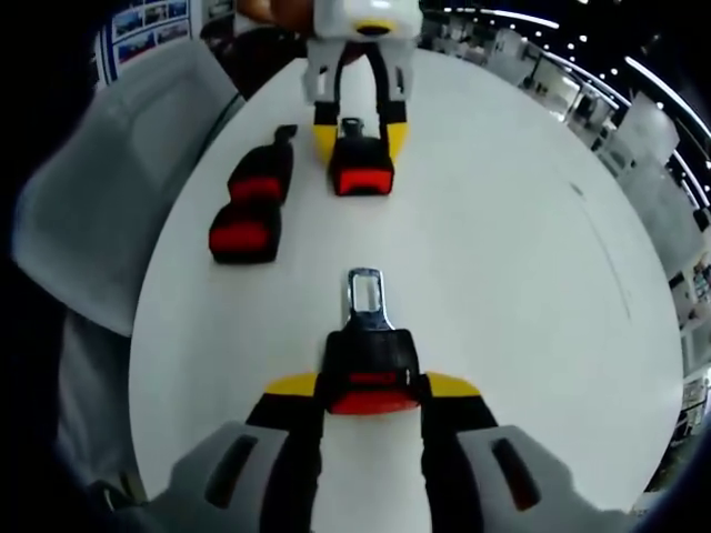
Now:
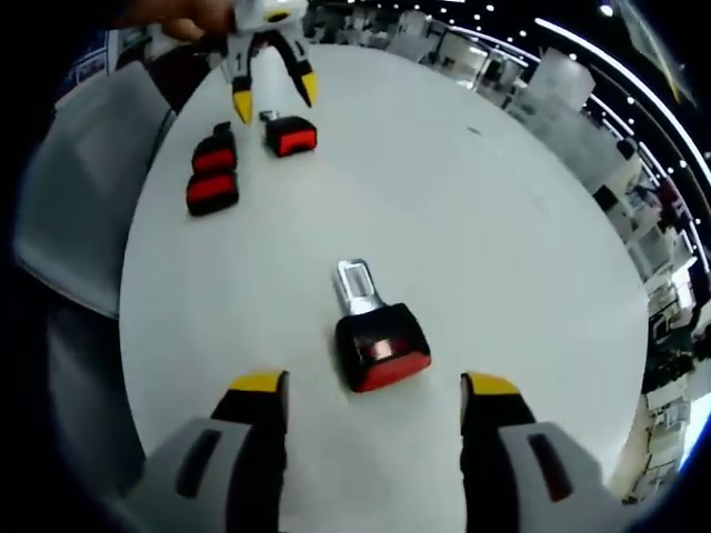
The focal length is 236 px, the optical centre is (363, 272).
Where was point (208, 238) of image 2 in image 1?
[231, 296]
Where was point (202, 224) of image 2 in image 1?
[226, 274]
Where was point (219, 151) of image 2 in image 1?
[265, 177]
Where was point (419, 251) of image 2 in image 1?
[478, 380]
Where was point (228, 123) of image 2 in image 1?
[294, 128]
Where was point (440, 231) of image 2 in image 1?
[512, 351]
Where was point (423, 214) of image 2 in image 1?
[501, 324]
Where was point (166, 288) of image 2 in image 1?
[178, 340]
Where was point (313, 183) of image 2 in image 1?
[376, 250]
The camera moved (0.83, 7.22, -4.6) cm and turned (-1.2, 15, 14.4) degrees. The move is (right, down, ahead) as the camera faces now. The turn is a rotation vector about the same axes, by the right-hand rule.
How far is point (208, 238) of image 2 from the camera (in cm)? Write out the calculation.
Match in image 1: (231, 296)
Lens distortion: too large to triangulate
Depth ~ 16.8 cm
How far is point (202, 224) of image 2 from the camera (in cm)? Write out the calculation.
Match in image 1: (226, 274)
Lens distortion: too large to triangulate
Depth ~ 17.3 cm
